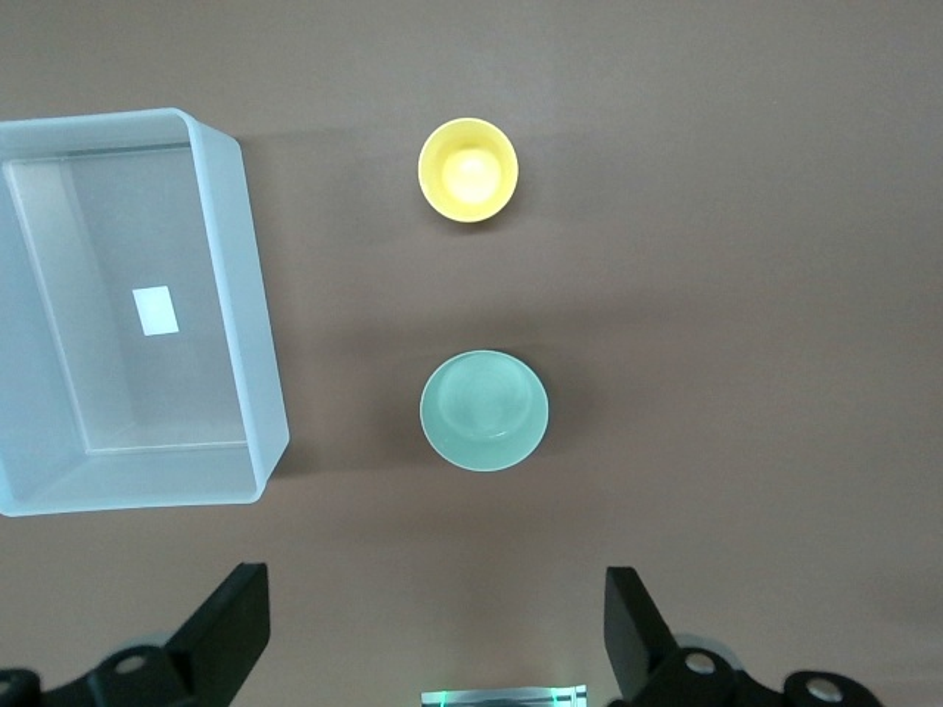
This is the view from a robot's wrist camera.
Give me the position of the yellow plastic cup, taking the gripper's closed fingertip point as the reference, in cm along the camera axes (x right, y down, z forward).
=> [0.3, -23.2, 34.7]
